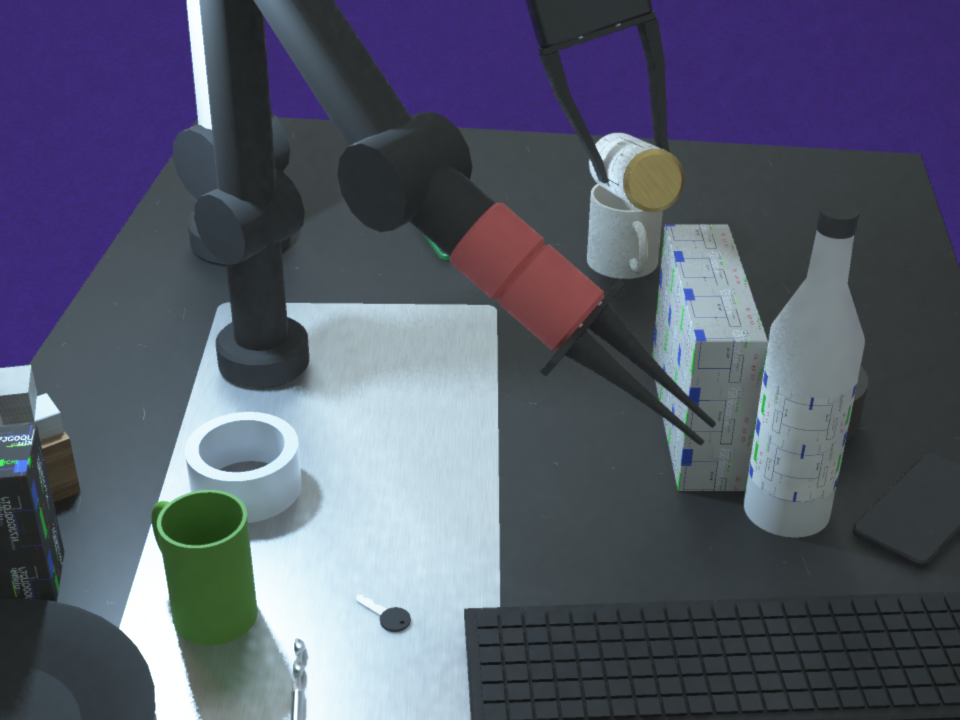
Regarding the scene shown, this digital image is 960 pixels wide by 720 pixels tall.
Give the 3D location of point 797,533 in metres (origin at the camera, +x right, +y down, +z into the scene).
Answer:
(0.276, 0.151, 1.191)

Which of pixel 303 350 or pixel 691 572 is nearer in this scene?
pixel 691 572

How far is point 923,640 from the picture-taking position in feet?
3.509

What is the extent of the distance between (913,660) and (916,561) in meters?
0.128

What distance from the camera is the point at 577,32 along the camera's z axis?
114.8 cm

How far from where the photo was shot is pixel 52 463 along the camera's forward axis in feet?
3.947

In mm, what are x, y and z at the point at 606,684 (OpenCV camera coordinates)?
(95, 245, 1033)

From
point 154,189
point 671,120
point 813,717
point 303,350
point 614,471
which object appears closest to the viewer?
point 813,717

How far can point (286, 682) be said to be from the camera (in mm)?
1051

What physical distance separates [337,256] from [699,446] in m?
0.556

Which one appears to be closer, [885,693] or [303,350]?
[885,693]

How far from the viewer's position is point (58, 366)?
1.400m

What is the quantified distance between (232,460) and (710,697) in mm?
496

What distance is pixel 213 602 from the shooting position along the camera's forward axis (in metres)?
1.056

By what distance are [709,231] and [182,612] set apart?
60.2 centimetres

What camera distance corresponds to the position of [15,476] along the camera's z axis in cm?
103.8

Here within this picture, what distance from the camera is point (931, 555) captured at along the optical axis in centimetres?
116.4
